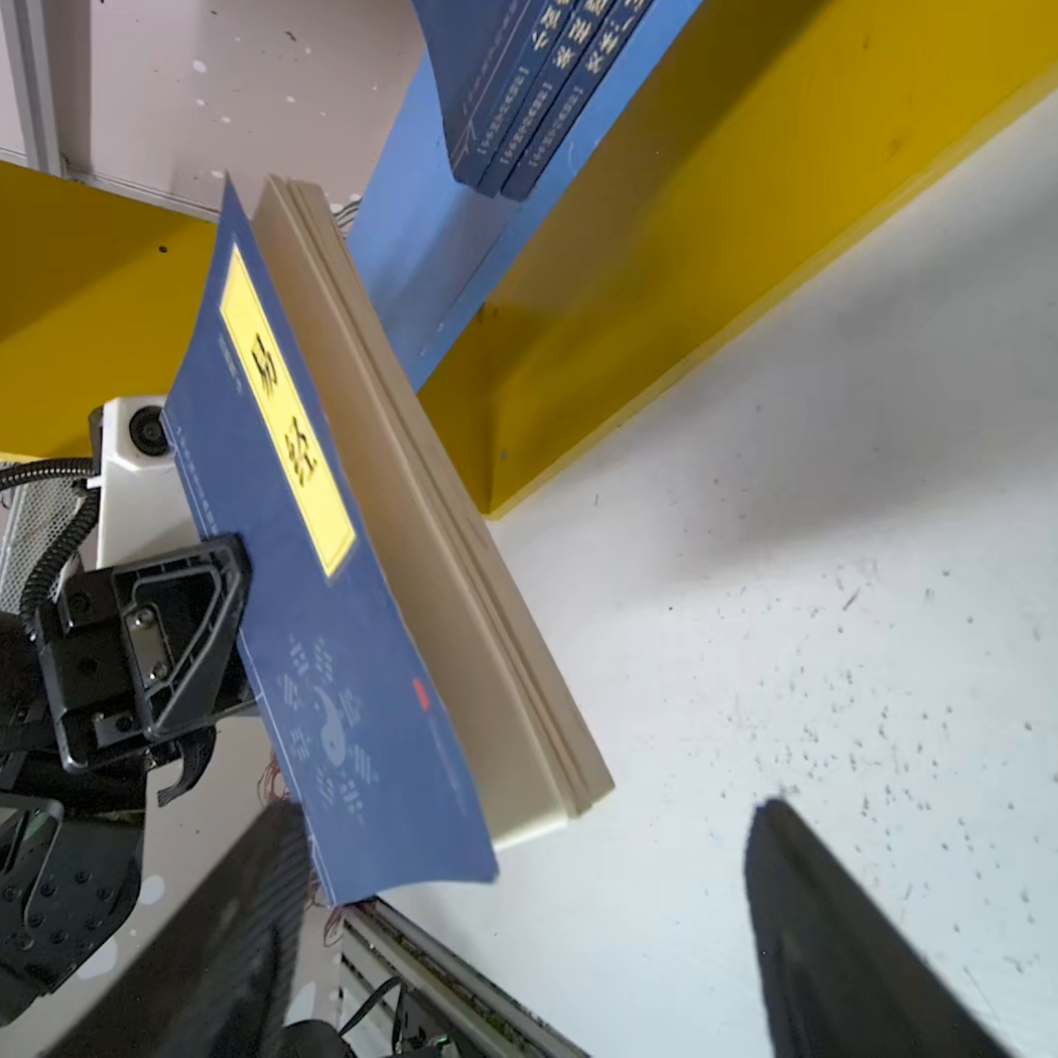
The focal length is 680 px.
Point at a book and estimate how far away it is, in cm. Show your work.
Pixel: (317, 582)
Endpoints: (204, 299), (489, 878)
Apparent size = √((489 − 204)² + (878 − 299)²) = 645 px
Physical size ≈ 19.1 cm
Depth = focal length × physical size ÷ apparent size = 680 × 19.1 ÷ 645 = 20.1 cm
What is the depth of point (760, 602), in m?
0.312
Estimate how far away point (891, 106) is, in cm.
27.5
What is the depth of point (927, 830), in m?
0.234
